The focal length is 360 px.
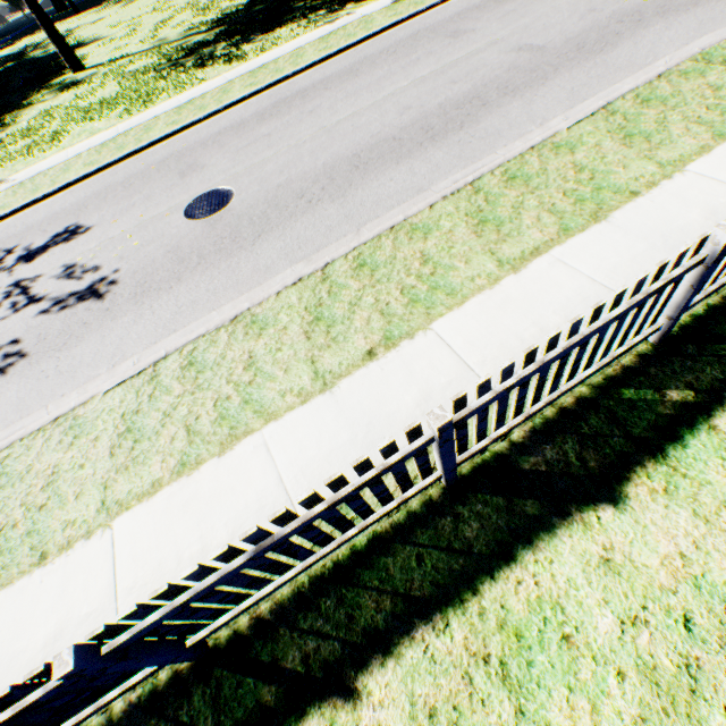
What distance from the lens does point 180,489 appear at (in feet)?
12.5

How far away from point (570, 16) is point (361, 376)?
1077 cm

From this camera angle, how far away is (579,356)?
295 centimetres

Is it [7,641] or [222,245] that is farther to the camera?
[222,245]

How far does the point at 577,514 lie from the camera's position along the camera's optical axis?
2.92m

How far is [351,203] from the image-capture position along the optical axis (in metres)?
6.33

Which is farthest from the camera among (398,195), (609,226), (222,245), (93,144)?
(93,144)

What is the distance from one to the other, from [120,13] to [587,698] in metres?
55.1

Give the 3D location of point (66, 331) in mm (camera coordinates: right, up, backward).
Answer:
(-5040, 530, -6168)

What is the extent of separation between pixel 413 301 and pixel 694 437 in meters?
2.96

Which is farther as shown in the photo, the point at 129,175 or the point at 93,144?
the point at 93,144

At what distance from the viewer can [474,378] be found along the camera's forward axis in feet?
12.2

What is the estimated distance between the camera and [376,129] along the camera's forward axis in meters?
7.70

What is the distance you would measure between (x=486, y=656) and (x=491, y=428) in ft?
5.36

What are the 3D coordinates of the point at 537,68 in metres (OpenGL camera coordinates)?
(3.62, 6.12, -7.54)

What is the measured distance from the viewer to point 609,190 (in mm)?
4816

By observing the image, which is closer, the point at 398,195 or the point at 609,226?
the point at 609,226

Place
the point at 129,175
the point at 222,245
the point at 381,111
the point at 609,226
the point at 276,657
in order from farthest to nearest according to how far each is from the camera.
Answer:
1. the point at 129,175
2. the point at 381,111
3. the point at 222,245
4. the point at 609,226
5. the point at 276,657

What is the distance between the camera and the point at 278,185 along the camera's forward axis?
733 cm

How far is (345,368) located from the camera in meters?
4.18

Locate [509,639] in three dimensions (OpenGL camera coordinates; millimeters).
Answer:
(1049, -1972, -2592)

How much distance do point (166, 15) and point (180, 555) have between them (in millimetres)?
37689

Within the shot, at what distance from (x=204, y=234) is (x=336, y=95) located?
219 inches
